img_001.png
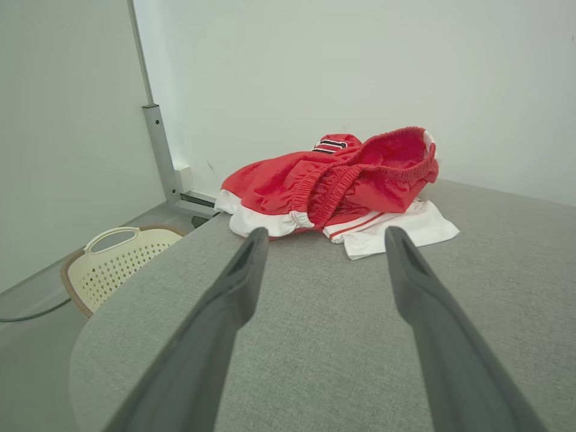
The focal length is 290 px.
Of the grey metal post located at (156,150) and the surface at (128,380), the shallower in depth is the surface at (128,380).
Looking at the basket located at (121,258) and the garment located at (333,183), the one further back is the basket.
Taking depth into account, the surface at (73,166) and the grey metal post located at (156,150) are 249 mm apart.
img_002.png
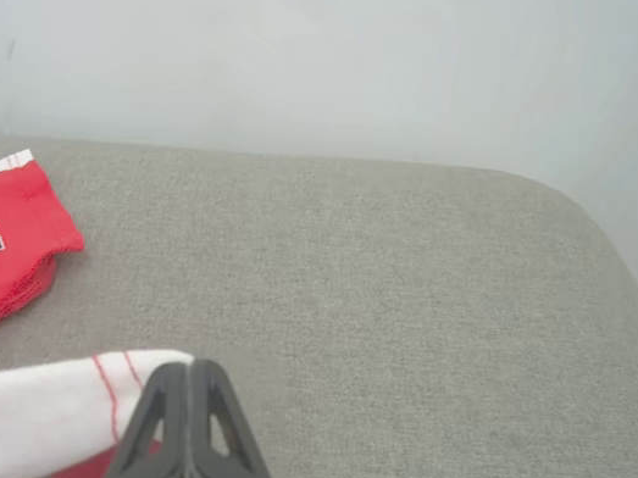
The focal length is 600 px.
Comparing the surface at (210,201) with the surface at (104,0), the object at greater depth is the surface at (104,0).
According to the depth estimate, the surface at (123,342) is 286 mm from the camera.
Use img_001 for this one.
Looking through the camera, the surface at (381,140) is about 342 mm away.
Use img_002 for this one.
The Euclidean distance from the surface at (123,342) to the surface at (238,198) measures 148 mm.
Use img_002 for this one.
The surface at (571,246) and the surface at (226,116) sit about 317 mm from each other.
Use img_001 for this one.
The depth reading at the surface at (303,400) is 191 mm.
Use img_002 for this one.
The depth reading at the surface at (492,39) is 574 mm.
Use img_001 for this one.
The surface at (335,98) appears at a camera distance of 692 mm.
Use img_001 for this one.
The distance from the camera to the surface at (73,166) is 756 mm.
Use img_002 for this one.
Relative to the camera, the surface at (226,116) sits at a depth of 588 mm.
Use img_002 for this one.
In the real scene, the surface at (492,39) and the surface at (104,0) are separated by 326 mm, point to point.
